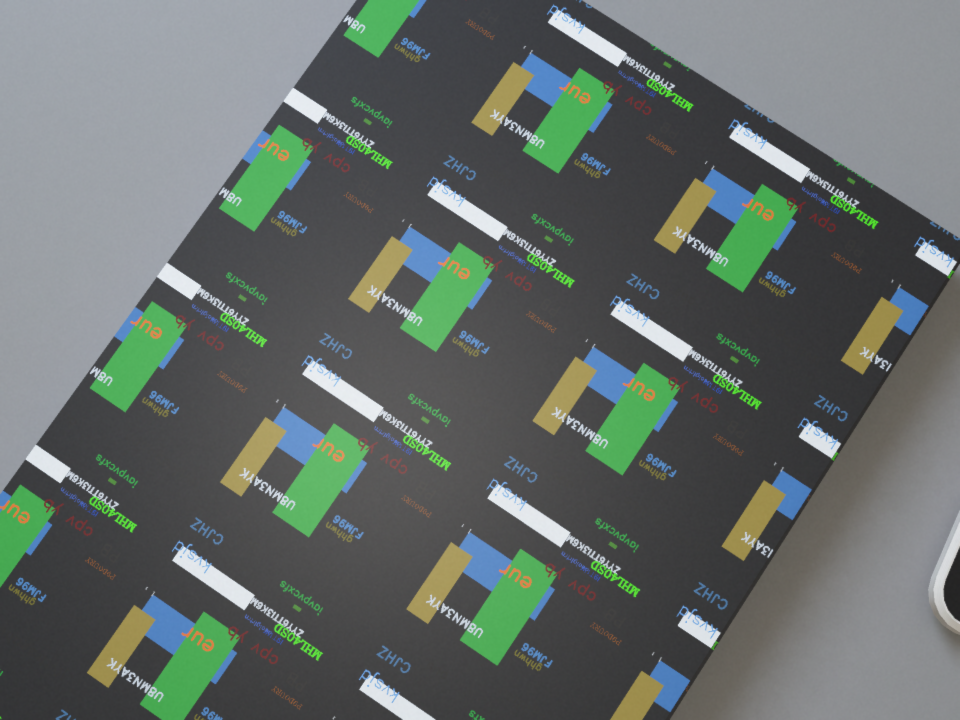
How far off is the spot at pixel 427,178 from whoever took this picture?
Options: 16.4in | 8.3in | 32.3in
16.4in
Straight-line distance, the spot at pixel 404,243 to the spot at pixel 236,514?
Options: 4.8in | 3.1in | 7.3in
3.1in
Report the depth value at the spot at pixel 806,382.
Options: 16.0in | 8.5in
16.0in
How far away does the spot at pixel 201,516 sit from the point where this was shot?
Options: 27.1in | 5.4in | 15.8in | 9.2in
15.8in
Could you estimate how far the spot at pixel 194,122 is from the camera?
Options: 17.2in | 81.4in | 37.5in
17.2in
What's the z-distance of the spot at pixel 404,243 from the camera?
Options: 8.2in | 16.3in
16.3in
Between the spot at pixel 427,178 and the spot at pixel 201,516, how far is it?
Options: 2.4in | 4.0in | 6.7in
4.0in
Depth to the spot at pixel 432,174, please.
Options: 16.4in | 34.0in | 7.9in | 70.4in
16.4in
